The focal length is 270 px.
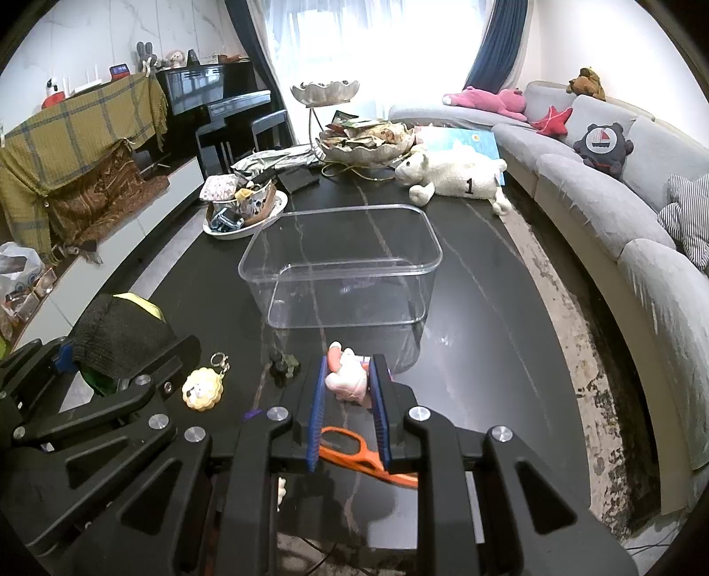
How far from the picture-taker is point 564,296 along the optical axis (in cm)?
82.6

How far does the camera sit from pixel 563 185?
771mm

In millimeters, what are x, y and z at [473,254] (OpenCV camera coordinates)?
(219, -58, 431)

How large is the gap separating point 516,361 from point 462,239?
259 millimetres

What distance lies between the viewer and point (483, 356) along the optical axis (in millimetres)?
292

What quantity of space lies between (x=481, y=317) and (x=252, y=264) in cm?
31.2

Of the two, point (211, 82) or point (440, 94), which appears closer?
point (211, 82)

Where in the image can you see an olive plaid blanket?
(79, 129)

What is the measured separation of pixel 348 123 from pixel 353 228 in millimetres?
463

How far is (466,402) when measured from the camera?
0.254 metres

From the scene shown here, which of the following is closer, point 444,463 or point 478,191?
point 444,463

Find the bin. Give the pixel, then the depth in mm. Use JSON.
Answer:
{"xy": [341, 262], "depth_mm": 444}

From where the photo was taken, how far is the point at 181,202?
144.4 cm

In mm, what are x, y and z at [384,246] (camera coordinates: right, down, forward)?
(59, -68, 425)

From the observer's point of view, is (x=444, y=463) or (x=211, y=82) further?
(x=211, y=82)

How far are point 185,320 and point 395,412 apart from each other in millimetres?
411

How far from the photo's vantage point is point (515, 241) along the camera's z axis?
1.110 metres

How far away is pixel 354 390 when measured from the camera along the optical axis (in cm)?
10.8

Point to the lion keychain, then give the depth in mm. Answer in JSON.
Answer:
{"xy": [202, 389], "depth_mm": 278}

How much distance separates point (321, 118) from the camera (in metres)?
2.399

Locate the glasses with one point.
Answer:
[359,456]
